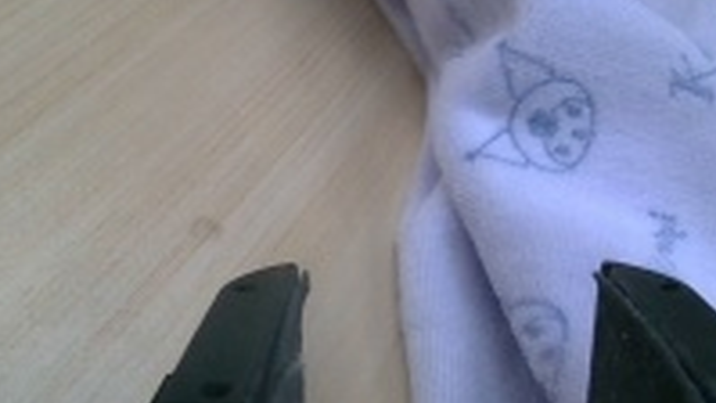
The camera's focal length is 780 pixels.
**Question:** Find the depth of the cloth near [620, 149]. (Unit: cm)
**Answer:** 16.3 cm

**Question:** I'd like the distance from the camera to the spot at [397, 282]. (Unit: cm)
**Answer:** 16.8 cm

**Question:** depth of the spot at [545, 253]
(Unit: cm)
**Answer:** 13.6 cm

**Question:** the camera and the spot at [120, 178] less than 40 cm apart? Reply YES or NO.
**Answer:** YES

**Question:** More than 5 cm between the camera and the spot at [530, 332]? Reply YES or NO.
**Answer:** YES

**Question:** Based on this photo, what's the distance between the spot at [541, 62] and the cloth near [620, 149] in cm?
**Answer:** 2.5 cm

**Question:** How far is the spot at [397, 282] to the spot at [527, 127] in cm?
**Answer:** 4.2 cm

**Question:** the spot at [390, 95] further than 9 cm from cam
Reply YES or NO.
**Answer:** YES

